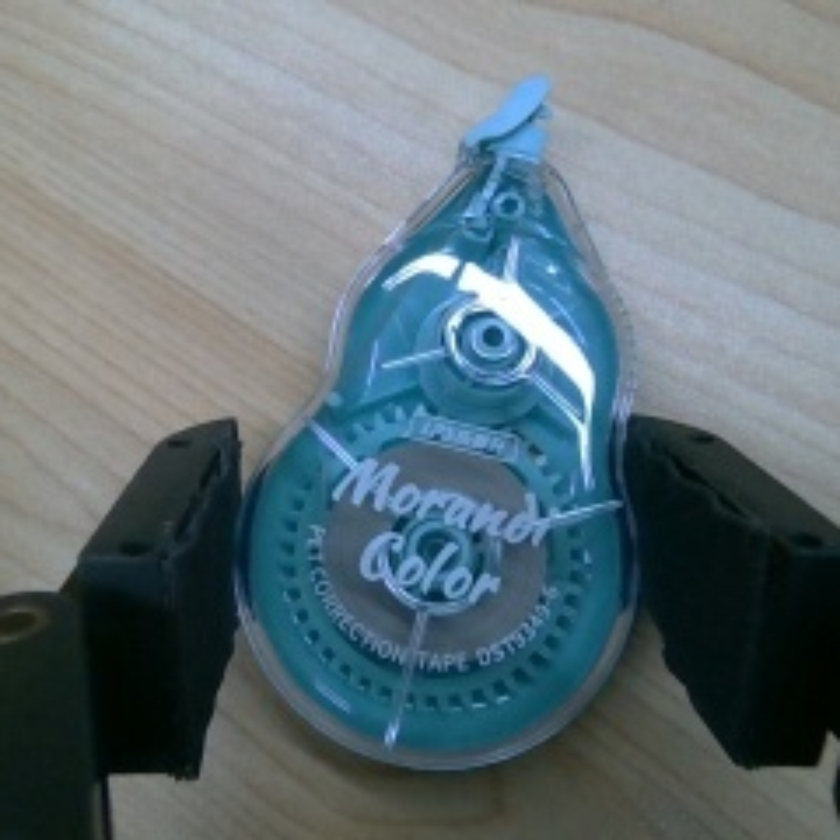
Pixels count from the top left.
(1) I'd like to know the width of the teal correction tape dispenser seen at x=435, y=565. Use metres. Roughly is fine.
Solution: 0.04m
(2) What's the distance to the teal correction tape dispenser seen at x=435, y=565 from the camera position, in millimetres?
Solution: 83mm
